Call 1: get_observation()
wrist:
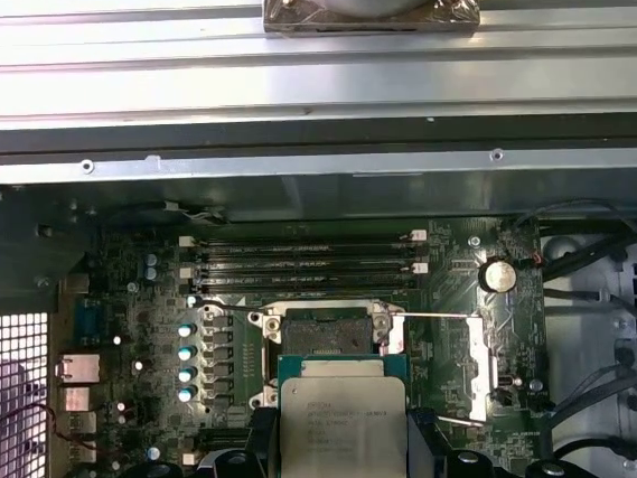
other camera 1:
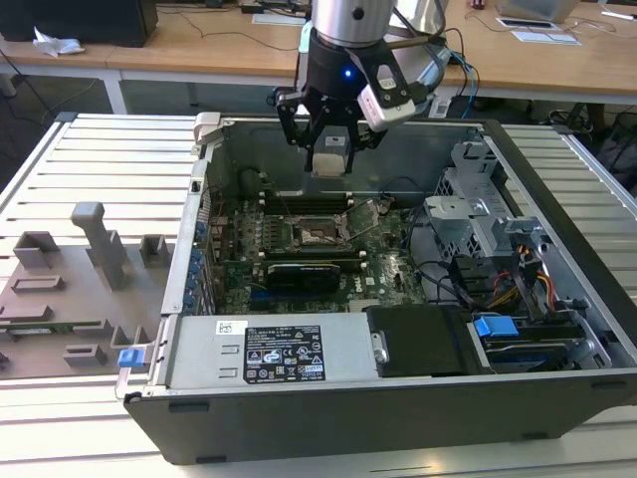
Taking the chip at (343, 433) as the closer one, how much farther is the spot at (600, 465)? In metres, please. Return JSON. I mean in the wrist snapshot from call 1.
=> {"answer_m": 0.141}
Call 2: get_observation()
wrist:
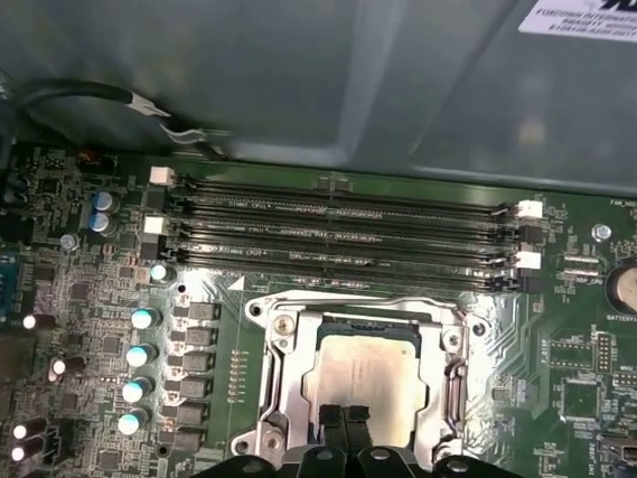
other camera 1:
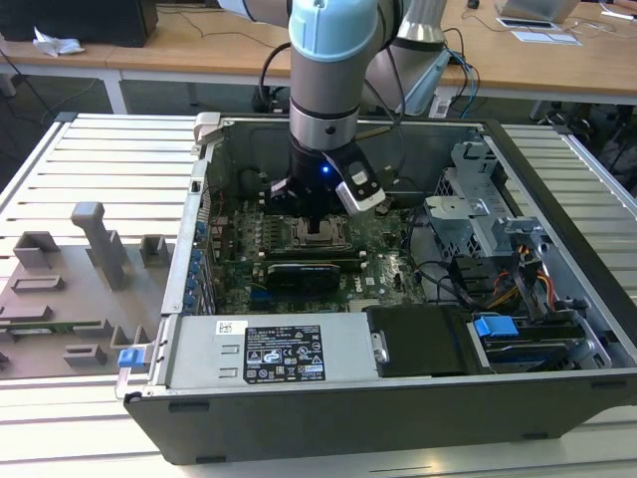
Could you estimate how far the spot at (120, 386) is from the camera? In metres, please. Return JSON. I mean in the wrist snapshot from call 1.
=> {"answer_m": 0.286}
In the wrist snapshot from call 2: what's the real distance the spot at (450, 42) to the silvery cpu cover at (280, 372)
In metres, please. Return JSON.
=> {"answer_m": 0.132}
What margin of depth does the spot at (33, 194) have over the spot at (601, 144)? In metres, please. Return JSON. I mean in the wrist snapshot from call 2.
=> {"answer_m": 0.041}
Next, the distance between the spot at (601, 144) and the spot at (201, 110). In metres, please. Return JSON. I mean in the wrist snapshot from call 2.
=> {"answer_m": 0.136}
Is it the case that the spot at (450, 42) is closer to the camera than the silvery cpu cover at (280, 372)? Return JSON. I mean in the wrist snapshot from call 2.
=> {"answer": true}
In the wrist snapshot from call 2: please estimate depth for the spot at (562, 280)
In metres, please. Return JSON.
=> {"answer_m": 0.191}
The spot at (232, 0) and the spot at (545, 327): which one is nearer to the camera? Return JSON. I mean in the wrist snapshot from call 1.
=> {"answer": "spot at (545, 327)"}
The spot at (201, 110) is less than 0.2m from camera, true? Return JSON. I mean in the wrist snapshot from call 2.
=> {"answer": true}
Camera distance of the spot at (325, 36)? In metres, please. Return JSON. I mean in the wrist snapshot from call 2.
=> {"answer_m": 0.106}
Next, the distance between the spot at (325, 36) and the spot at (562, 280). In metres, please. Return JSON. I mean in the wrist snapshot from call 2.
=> {"answer_m": 0.149}
